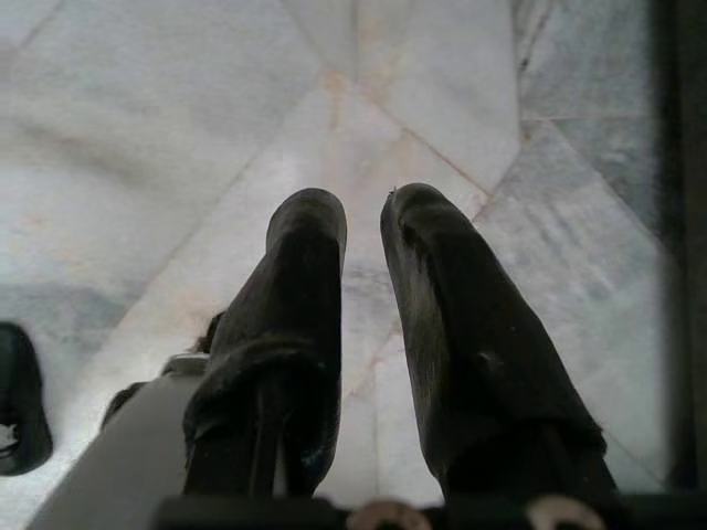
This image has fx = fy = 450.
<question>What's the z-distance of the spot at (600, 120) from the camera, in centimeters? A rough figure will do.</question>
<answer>around 73 cm</answer>
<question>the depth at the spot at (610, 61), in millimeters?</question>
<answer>around 734 mm</answer>
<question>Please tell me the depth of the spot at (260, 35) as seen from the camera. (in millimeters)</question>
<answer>around 651 mm</answer>
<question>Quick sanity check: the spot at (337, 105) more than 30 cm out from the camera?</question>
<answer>yes</answer>
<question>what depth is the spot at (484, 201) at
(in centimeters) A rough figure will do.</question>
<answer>around 69 cm</answer>
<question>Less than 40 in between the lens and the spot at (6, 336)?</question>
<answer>yes</answer>
